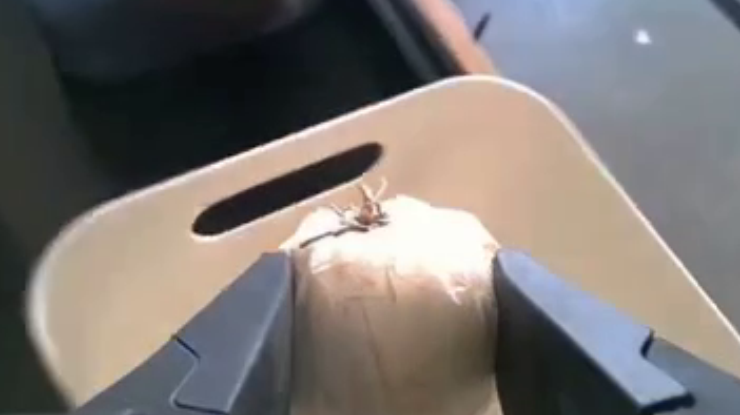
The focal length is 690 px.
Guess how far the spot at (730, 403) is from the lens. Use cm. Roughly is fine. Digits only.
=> 6
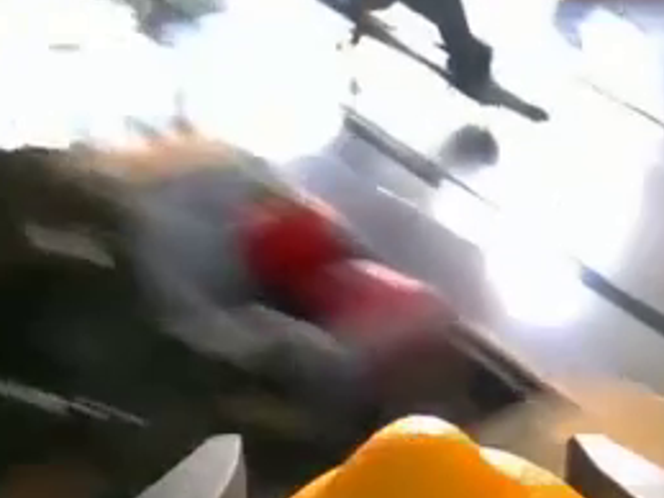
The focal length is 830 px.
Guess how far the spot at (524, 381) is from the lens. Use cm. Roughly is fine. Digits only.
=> 47
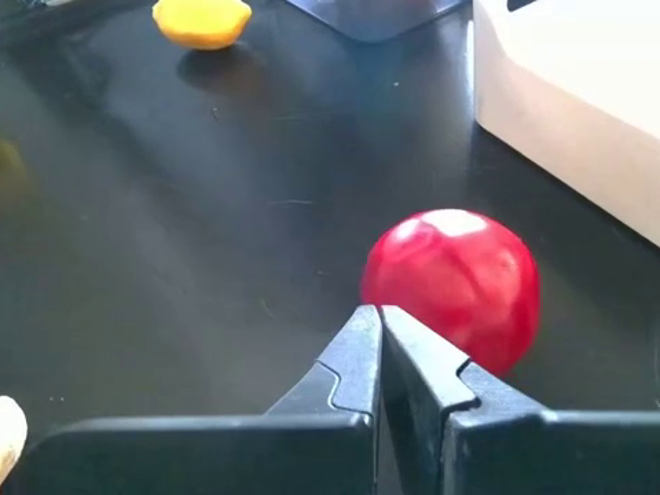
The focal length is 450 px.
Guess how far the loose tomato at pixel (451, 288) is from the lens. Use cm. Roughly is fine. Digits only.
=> 15
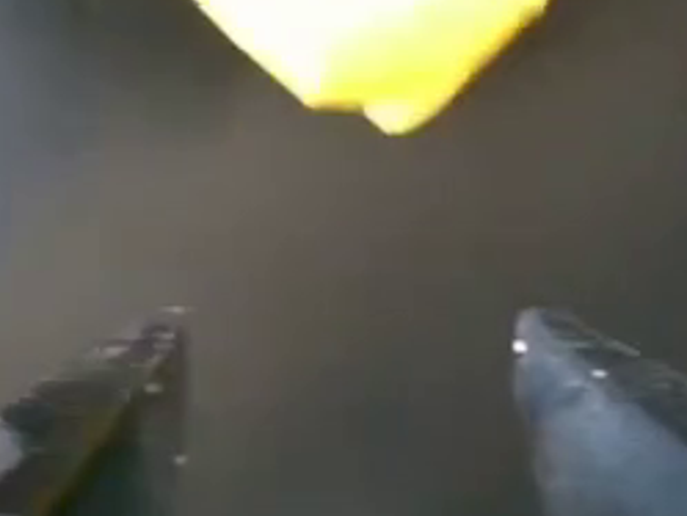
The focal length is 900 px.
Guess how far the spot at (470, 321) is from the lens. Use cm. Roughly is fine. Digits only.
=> 17
